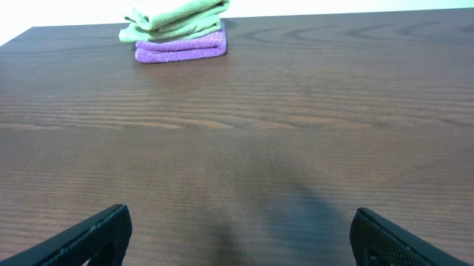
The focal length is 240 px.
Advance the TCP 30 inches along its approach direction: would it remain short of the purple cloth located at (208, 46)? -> no
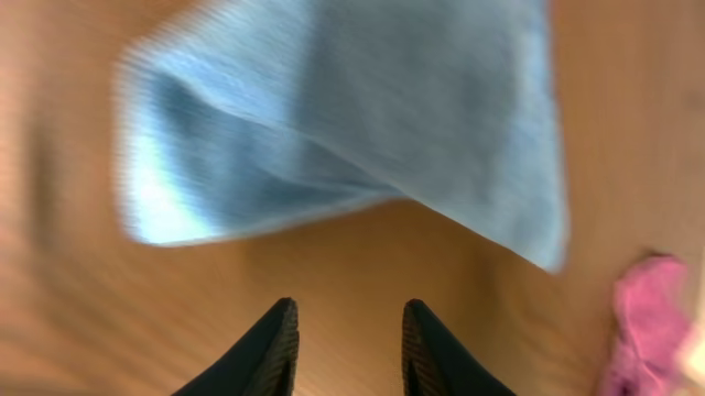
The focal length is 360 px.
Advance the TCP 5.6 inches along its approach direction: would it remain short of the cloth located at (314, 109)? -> no
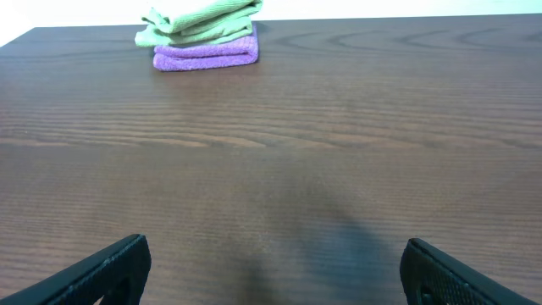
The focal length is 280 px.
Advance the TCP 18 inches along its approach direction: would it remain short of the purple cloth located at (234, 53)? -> no
